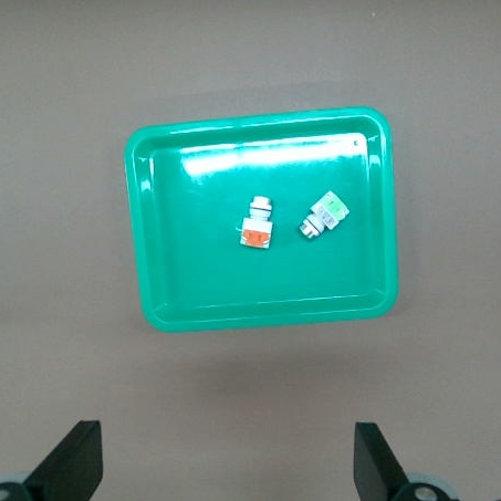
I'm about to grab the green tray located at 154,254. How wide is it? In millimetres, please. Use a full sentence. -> The green tray located at 154,254 is approximately 332 mm in width.
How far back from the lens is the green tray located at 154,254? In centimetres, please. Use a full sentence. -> Seen from the camera, the green tray located at 154,254 lies at a depth of 56.6 cm.
